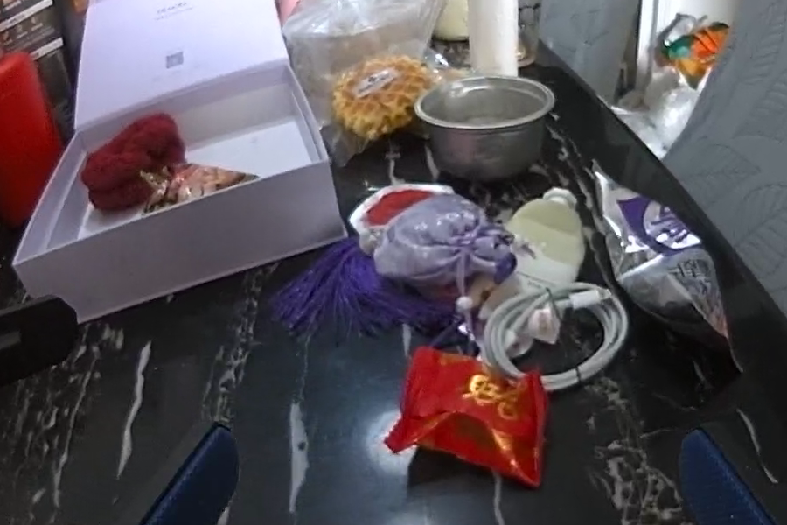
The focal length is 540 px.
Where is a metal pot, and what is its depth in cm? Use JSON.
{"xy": [506, 136], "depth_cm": 34.5}
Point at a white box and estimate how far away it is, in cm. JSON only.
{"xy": [181, 38], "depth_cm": 45.7}
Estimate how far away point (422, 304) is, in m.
0.285
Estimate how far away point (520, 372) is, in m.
0.255
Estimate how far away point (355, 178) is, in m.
0.399
